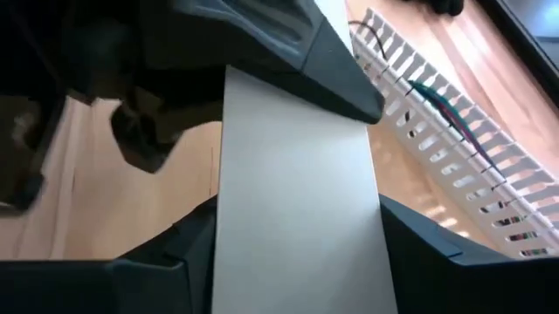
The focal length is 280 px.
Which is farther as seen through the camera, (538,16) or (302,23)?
(538,16)

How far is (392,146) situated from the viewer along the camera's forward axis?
10.29 inches

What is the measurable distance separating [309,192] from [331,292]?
2.6 centimetres

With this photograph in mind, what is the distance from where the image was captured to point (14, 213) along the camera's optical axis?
0.560 ft

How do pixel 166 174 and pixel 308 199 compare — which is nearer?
pixel 308 199

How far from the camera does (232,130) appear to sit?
83 mm

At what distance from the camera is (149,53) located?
87mm

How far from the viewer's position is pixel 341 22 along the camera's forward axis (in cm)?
11.2

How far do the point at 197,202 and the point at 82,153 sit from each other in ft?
0.287

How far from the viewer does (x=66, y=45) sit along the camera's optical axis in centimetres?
8.6

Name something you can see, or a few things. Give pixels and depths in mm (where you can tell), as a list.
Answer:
- lid [297, 217]: 78 mm
- cables [447, 111]

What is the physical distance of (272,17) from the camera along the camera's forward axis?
0.266 feet

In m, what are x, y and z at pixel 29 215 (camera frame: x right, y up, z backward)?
(-0.152, -0.036, -0.172)

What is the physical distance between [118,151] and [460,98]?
0.950ft

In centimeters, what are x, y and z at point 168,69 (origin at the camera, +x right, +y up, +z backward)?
(-4.0, 3.1, -10.1)

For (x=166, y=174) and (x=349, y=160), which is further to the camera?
(x=166, y=174)

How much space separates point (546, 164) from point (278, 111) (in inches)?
13.81

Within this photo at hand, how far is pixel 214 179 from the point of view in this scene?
20.9 cm
